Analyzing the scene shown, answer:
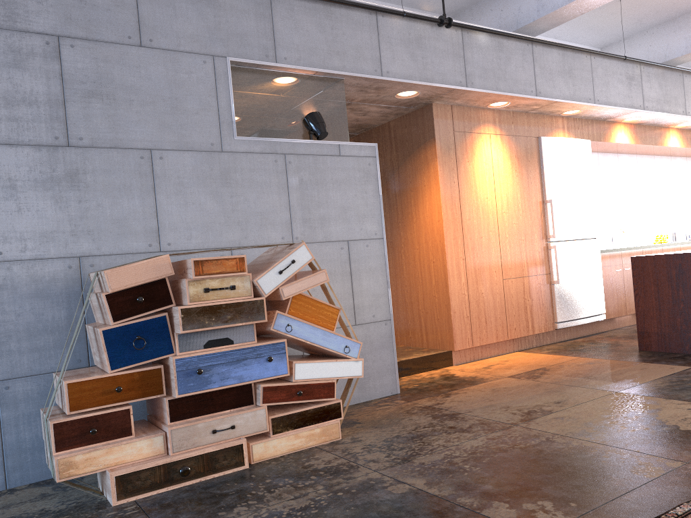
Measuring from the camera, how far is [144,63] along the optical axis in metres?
4.04

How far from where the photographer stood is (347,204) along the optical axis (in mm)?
4902

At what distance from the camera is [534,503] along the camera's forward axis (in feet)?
8.60

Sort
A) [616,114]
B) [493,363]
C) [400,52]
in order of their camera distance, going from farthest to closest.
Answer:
[616,114], [493,363], [400,52]

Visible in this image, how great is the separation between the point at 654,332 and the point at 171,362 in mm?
4714

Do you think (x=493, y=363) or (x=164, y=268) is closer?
(x=164, y=268)

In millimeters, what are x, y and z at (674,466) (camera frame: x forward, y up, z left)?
(2902, -944, -1475)

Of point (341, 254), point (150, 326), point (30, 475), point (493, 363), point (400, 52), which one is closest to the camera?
point (150, 326)

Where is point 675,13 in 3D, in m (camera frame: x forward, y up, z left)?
(7.62, 3.30, -3.89)

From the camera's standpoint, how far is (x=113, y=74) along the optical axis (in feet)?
12.9

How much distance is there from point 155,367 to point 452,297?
137 inches

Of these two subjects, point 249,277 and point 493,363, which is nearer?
point 249,277

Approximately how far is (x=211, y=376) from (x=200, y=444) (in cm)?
38

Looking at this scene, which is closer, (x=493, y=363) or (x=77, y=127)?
(x=77, y=127)

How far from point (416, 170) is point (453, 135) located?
1.76ft

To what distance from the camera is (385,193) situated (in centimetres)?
690

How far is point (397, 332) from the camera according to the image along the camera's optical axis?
6915 mm

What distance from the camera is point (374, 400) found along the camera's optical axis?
4.93 meters

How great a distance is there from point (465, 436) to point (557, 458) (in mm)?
673

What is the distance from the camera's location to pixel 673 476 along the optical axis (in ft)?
9.12

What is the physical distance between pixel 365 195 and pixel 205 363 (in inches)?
85.0

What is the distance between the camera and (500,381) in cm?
522

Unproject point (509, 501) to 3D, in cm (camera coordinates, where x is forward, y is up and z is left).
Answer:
(267, -102, -62)
